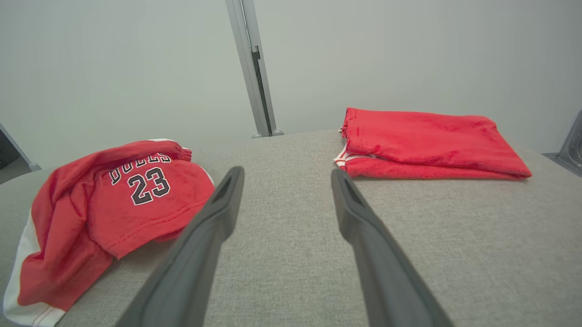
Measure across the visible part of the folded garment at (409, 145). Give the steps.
Physical span ≈ 20.0 cm
Opposite edges: (345, 141), (515, 152)
Span in pixels = √((515 - 345)² + (152 - 141)²) = 170 px
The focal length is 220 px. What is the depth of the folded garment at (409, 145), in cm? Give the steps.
Distance = focal length × physical span / span in pixels = 220 × 20.0 / 170 = 25.9 cm
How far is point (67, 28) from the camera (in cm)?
59.2
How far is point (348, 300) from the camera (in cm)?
16.2
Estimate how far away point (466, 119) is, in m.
0.306
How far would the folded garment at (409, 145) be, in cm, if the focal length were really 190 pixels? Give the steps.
Distance = focal length × physical span / span in pixels = 190 × 20.0 / 170 = 22.4 cm
